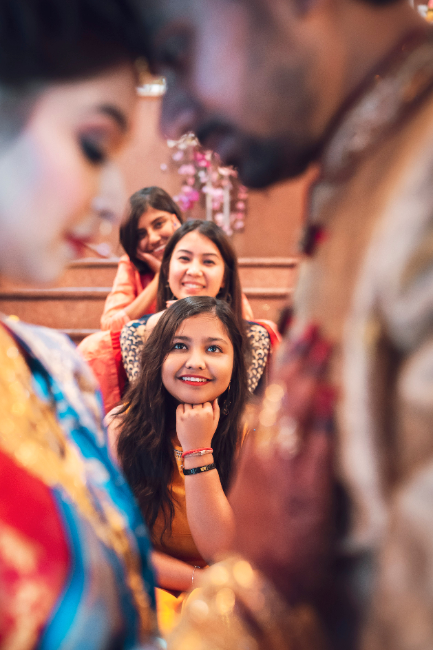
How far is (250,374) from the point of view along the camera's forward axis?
5.65 ft

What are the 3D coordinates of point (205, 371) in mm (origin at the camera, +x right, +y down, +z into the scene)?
(-26, 107, 1353)

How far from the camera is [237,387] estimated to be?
5.00 ft

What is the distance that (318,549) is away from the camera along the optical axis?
48cm

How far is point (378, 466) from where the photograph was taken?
45 cm

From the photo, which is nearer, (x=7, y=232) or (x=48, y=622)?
(x=48, y=622)

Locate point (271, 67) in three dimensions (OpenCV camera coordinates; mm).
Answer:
(49, -231, 550)

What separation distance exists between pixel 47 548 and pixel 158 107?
18.3 inches

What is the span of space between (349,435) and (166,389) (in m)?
1.04

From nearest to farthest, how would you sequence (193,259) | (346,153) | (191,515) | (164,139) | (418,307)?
(418,307), (346,153), (164,139), (191,515), (193,259)

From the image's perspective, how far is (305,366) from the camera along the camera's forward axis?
1.66 feet

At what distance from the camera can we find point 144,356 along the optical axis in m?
1.53

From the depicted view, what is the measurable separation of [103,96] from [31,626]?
46 cm

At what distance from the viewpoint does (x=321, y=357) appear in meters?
0.50

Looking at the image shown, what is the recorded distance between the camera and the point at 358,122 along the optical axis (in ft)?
1.73

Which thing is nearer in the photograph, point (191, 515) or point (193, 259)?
point (191, 515)

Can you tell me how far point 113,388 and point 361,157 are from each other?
1579 millimetres

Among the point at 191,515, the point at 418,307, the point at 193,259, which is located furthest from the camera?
the point at 193,259

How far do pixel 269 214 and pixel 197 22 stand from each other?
2298 mm

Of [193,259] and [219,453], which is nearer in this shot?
[219,453]

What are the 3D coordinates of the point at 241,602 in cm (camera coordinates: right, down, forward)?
(2, 25, 51)

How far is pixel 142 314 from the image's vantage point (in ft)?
6.87

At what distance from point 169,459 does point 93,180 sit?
104cm
